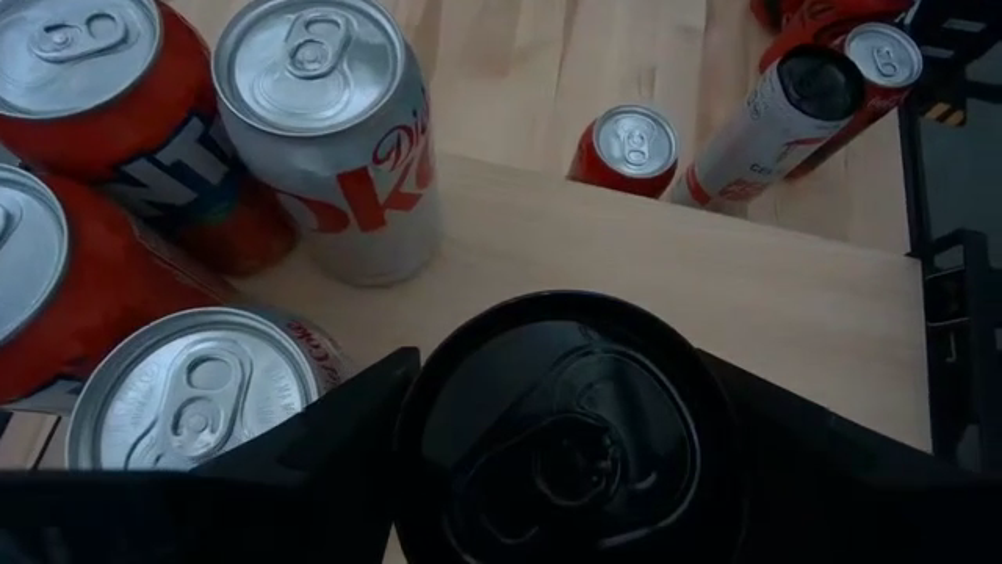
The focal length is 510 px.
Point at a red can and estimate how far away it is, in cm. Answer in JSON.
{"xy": [623, 162], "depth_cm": 31.0}
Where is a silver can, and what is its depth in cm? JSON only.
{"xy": [221, 368], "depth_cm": 11.3}
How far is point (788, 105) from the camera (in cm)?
29.5
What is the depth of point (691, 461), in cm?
7.6
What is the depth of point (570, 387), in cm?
8.0
